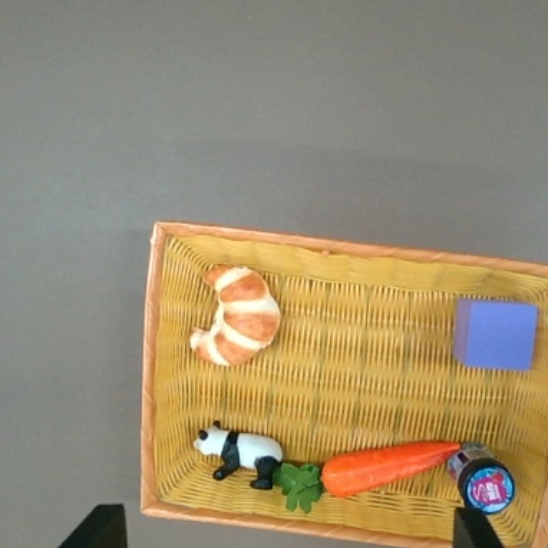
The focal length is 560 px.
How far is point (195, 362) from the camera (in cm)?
57.5
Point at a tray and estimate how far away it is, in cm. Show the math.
Location: (152, 396)
Opposite edges: (337, 536), (370, 245)
Size in the image = sqrt((370 - 337)^2 + (536 - 245)^2) = 293 px
Physical size: about 27.7 cm
Distance from the camera = focal length * physical size / size in the image = 560 * 27.7 / 293 = 52.9 cm
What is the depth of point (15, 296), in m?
0.587
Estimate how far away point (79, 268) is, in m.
0.581
